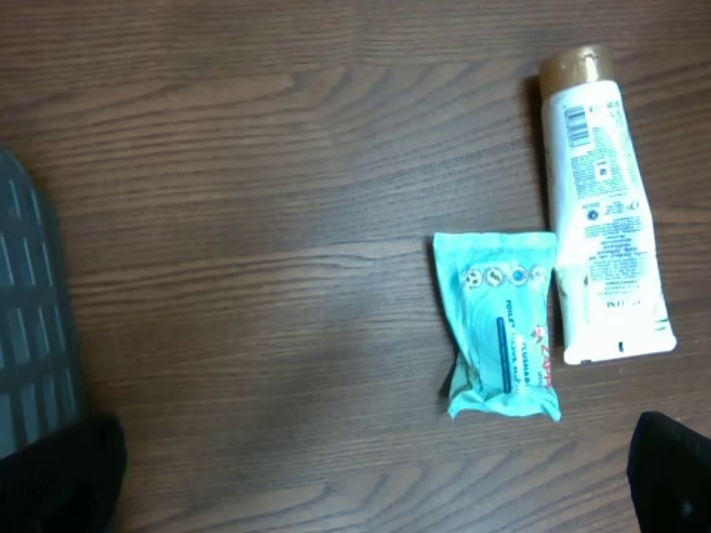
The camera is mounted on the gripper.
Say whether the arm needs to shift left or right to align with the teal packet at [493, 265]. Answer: right
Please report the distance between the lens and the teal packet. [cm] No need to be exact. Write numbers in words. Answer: thirty-two centimetres
